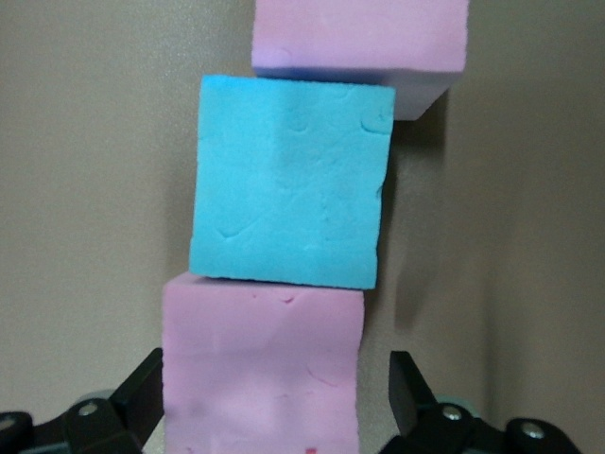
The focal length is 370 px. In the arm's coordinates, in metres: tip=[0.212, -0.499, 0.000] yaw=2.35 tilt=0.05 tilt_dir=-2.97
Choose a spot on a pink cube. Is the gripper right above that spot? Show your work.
Pink cube: pixel (262, 369)
Going straight down, the gripper lands at: (282, 369)
Error right in the picture ≈ -0.004 m
Error up in the picture ≈ 0.022 m
Picture right, in the arm's axes = (cos(yaw), sin(yaw)) = (cos(2.35), sin(2.35)) = (-0.703, 0.711)
Picture up, in the arm's axes = (-sin(yaw), cos(yaw)) = (-0.711, -0.703)
Move = error right × picture right + error up × picture up = -0.004 × (-0.703, 0.711) + 0.022 × (-0.711, -0.703) = (-0.013, -0.018) m
New position = tip + move = (0.212, -0.499) + (-0.013, -0.018) = (0.199, -0.517) m
Distance to move = √((-0.013)² + (-0.018)²) = 0.022 m
Lined up (within 0.02 m)? 0.022 ≥ 0.02, so no
